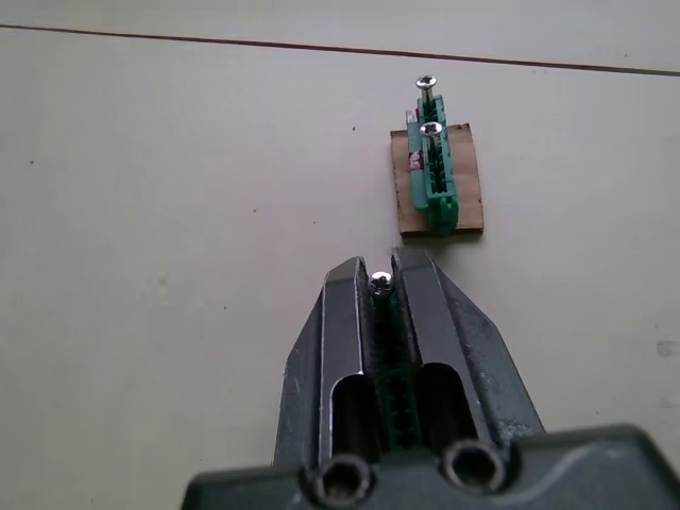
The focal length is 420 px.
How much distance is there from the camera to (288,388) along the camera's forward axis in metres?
0.07

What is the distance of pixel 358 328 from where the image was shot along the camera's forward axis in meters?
0.07

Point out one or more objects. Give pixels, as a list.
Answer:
- green screw holder [390,361]

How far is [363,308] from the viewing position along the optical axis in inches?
2.97

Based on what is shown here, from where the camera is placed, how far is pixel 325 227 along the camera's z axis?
0.460 feet

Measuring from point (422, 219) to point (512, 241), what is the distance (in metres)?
0.03

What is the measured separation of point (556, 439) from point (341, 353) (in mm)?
31

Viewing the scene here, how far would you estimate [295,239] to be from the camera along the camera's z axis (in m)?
0.14

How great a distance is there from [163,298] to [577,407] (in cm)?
12.5

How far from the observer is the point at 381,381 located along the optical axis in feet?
0.24

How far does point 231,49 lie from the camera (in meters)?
0.19

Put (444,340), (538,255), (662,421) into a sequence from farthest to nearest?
(538,255)
(662,421)
(444,340)

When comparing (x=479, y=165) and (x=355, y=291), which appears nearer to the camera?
(x=355, y=291)

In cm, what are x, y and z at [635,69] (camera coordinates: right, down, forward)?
(10.2, -6.4, 14.2)

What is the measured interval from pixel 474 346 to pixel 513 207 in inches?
3.12

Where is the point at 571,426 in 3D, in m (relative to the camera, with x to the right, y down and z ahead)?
(0.056, 0.042, 0.100)

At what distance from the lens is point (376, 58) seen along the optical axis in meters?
0.17

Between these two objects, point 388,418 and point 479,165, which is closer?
point 388,418
